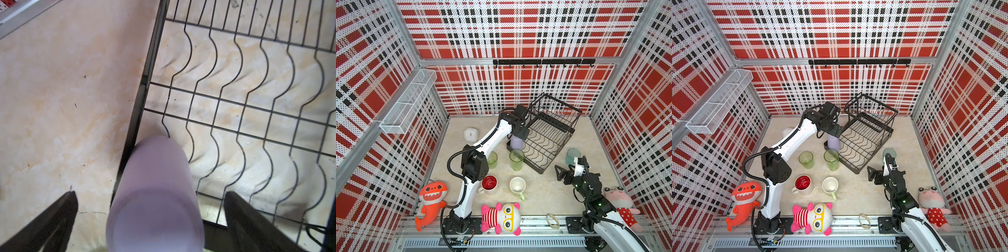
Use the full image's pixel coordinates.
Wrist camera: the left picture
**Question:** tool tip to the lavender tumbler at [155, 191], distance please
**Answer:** about 0.8cm

